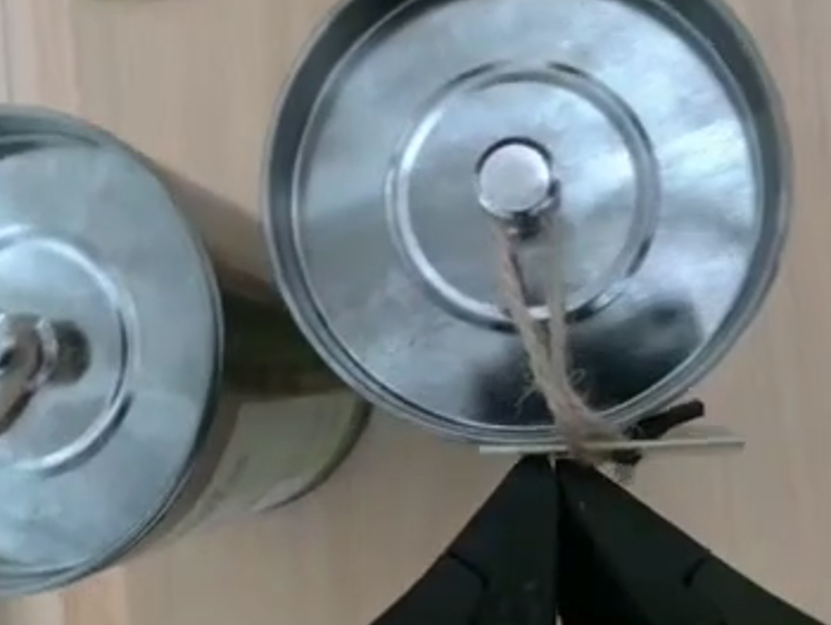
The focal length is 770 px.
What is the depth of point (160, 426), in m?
0.12
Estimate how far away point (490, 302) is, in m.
0.12
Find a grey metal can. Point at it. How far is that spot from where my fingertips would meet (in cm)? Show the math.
Where the fingertips would meet: pixel (557, 500), depth ≈ 11.0 cm
Grey metal can: pixel (528, 179), depth ≈ 11.8 cm
Forward = object depth - fingertip depth = 11.8 - 11.0 = 0.8 cm
Right of the fingertips ≈ -0.4 cm
Down from the fingertips ≈ -4.8 cm
Distance = sqrt(forward^2 + right^2 + down^2) = sqrt(0.8^2 + (-0.4)^2 + (-4.8)^2) = 4.9 cm
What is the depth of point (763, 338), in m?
0.33
